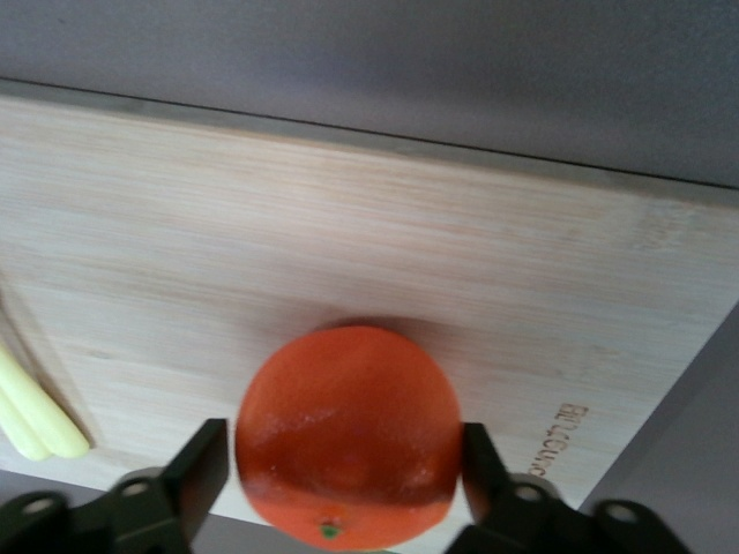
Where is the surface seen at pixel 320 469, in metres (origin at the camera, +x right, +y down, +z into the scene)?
(-0.014, 0.050, 0.119)

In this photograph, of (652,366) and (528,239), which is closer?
(528,239)

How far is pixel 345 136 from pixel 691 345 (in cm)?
12.7

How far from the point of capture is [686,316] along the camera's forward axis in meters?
0.136

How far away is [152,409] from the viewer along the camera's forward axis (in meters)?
0.210

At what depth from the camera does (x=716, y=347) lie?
15.9 cm

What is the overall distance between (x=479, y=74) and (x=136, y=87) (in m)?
0.100

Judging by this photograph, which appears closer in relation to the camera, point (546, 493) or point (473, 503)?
point (546, 493)

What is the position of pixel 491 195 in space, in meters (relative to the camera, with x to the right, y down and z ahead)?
(0.032, -0.024, 0.123)

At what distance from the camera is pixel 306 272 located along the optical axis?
5.81 inches

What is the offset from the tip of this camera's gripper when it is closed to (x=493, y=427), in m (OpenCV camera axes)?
(0.059, -0.004, 0.015)

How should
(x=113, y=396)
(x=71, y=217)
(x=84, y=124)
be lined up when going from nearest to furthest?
(x=84, y=124), (x=71, y=217), (x=113, y=396)

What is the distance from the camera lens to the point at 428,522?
0.433 feet

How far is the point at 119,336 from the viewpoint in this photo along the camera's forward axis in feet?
0.594

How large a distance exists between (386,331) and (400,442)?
3.7cm

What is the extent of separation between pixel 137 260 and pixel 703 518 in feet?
0.923

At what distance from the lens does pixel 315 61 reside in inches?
4.79

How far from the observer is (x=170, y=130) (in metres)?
0.125

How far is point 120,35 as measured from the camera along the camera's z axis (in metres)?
0.125

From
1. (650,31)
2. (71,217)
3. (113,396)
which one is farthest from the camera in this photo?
(113,396)

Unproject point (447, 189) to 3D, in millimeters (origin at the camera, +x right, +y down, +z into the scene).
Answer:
(21, -25, 124)

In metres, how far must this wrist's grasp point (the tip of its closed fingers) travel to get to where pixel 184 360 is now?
0.076

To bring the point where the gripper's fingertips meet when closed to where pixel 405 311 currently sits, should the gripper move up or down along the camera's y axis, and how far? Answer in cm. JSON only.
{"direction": "up", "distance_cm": 5.2}

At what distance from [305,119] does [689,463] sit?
0.707ft

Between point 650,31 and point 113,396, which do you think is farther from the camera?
point 113,396

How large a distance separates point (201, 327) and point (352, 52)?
0.366ft

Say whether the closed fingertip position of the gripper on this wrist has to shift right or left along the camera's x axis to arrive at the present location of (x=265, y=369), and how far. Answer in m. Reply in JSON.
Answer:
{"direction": "left", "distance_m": 0.023}
